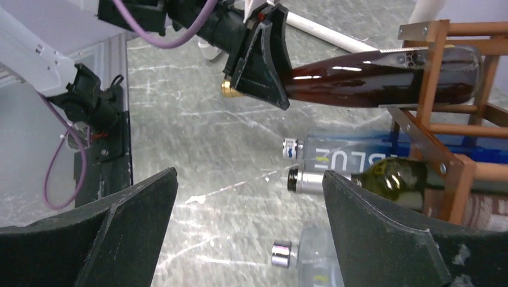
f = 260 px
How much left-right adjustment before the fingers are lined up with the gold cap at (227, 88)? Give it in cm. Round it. 4 cm to the left
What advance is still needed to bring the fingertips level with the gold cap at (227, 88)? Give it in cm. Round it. ~23 cm
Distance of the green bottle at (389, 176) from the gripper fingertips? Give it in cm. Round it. ~18 cm
